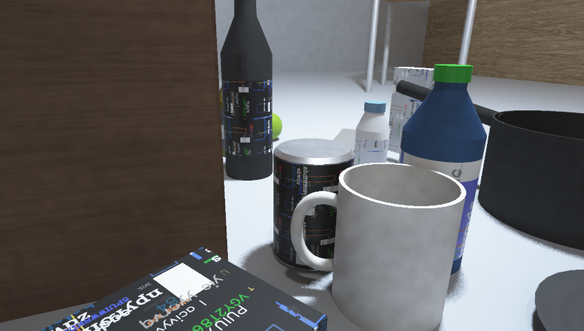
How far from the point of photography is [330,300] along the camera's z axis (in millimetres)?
284

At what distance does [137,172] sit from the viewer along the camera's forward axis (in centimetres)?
26.0

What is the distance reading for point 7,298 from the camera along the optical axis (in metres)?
0.252

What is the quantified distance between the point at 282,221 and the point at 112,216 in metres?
0.138

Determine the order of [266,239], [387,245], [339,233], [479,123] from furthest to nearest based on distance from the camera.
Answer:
[266,239], [479,123], [339,233], [387,245]

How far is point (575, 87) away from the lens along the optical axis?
2.026m

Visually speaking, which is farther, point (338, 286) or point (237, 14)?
point (237, 14)

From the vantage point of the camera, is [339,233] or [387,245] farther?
[339,233]

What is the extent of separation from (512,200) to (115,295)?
1.353 feet

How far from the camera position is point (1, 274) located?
24.6cm

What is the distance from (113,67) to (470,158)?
0.907 feet

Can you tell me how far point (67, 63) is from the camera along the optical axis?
22.3cm

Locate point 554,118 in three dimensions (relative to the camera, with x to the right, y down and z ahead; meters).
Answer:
(0.377, -0.068, 0.497)

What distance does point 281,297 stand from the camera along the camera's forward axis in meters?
0.214

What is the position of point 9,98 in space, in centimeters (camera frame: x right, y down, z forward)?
(-17.7, -4.2, 21.7)

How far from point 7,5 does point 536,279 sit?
0.451 meters

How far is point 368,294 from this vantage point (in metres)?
0.244

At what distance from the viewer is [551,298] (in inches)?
10.53

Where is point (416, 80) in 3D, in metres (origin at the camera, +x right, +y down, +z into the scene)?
(0.226, -0.154, 0.624)

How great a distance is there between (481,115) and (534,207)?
161 mm

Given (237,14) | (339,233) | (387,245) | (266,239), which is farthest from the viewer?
(237,14)

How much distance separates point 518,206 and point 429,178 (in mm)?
188
